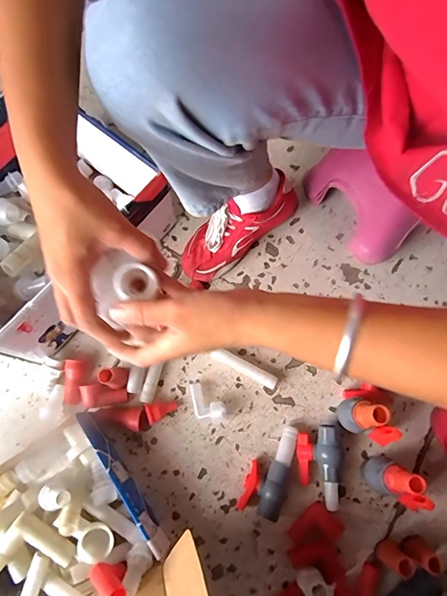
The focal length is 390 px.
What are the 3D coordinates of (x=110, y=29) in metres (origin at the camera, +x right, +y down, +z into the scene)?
(-0.074, -0.176, 0.257)

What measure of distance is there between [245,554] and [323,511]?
0.135m

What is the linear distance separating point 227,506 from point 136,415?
0.199m

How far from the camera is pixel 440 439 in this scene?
0.609m

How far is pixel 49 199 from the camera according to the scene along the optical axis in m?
0.286

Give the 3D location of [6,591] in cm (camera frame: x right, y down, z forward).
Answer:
(-29.7, 40.2, 53.5)

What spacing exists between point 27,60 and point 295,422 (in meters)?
0.586

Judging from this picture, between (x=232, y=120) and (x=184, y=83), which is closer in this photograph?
(x=184, y=83)

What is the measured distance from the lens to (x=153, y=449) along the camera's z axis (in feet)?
2.080

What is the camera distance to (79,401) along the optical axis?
63.8 cm

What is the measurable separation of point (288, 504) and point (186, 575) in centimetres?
19.0

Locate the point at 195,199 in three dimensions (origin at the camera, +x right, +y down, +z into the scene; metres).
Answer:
(-0.035, -0.125, 0.496)

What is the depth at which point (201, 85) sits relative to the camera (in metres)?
0.274

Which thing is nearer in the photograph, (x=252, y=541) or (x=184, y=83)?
(x=184, y=83)

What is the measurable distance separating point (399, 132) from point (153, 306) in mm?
301

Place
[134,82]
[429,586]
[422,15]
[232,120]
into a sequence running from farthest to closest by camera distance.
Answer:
[429,586]
[232,120]
[134,82]
[422,15]

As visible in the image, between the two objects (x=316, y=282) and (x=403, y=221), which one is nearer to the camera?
(x=403, y=221)

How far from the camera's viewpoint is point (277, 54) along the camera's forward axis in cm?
29.7

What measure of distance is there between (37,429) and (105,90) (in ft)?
1.821

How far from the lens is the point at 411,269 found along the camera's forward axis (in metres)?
0.724

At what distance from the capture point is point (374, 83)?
0.375m

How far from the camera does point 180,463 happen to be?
2.059 feet

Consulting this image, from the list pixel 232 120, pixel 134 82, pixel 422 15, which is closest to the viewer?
pixel 422 15
